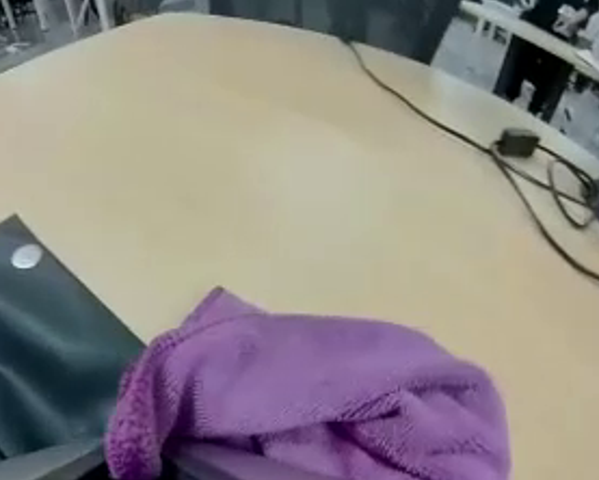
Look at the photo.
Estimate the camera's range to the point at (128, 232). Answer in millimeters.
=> approximately 181 millimeters
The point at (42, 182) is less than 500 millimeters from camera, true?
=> yes
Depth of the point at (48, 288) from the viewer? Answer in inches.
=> approximately 5.0 inches
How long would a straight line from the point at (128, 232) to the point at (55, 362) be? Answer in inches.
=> approximately 3.8 inches
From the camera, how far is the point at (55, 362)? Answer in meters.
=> approximately 0.103 meters
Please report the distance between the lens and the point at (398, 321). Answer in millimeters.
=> approximately 180 millimeters
